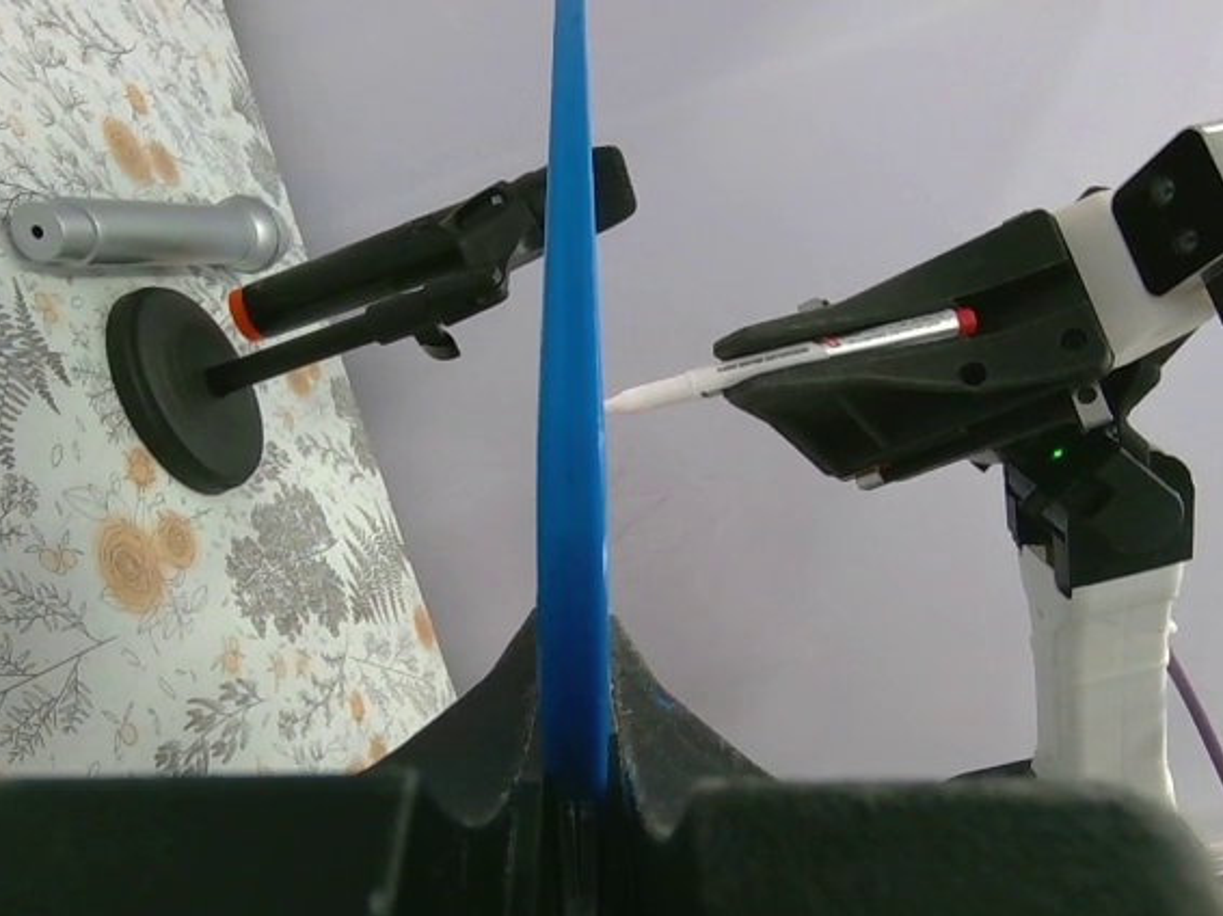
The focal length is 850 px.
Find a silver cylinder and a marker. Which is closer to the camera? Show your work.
Silver cylinder: pixel (65, 232), depth ≈ 37.0 cm
Marker: pixel (958, 322), depth ≈ 27.9 cm
Compare the depths: 27.9 < 37.0
Answer: marker
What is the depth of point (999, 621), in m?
0.78
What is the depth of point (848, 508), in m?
0.77
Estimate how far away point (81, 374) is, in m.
0.39
